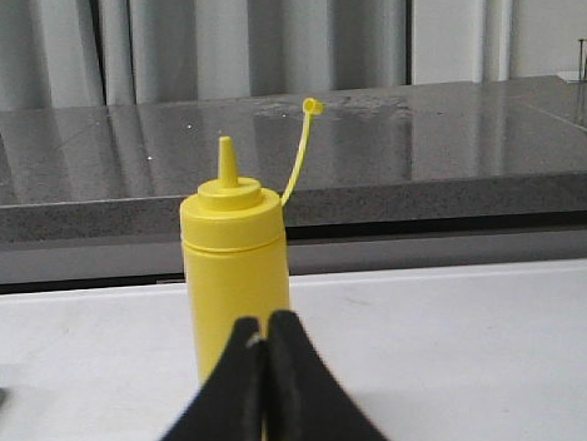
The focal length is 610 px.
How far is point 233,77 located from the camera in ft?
3.96

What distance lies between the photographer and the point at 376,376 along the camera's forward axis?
0.48m

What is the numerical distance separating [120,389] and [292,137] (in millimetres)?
451

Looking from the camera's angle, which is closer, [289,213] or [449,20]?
[289,213]

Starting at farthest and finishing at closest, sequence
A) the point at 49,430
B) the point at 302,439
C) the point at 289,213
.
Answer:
the point at 289,213, the point at 49,430, the point at 302,439

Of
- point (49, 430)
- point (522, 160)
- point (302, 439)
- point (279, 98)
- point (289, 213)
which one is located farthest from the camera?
point (279, 98)

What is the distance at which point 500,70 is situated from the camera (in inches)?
46.47

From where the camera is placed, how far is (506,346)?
50.6 centimetres

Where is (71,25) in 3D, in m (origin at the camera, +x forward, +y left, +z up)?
(1.142, 0.420, 0.369)

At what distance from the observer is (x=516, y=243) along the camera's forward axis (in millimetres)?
644

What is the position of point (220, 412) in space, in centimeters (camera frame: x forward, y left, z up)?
(8.0, 0.9, -2.5)

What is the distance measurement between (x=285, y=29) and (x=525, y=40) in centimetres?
45.3

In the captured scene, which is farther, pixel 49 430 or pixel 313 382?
pixel 49 430

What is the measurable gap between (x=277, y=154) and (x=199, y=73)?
564 mm

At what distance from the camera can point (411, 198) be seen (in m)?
0.61

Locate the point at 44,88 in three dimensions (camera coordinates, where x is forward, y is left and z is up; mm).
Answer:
(1214, 501, 265)

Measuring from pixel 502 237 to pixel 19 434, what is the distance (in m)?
0.47

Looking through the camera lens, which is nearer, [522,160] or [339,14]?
[522,160]

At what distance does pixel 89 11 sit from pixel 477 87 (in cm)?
73.8

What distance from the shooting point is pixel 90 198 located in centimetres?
61.8

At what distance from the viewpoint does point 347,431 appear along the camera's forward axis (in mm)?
77

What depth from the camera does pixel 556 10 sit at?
45.47 inches

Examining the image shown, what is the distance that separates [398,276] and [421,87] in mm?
633
